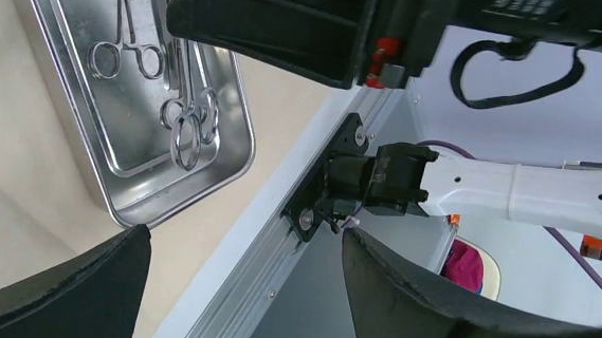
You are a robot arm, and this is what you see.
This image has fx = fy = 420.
Right now, the tray at (119, 139) is 22.9 cm from the gripper tips.
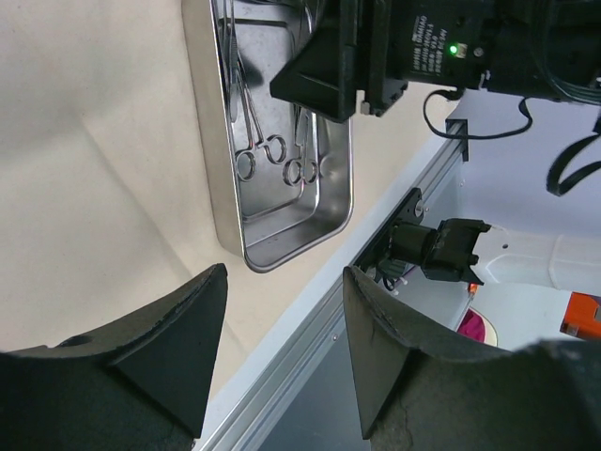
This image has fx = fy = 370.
Right now, the tray at (268, 220) is 22.9 cm from the gripper tips.
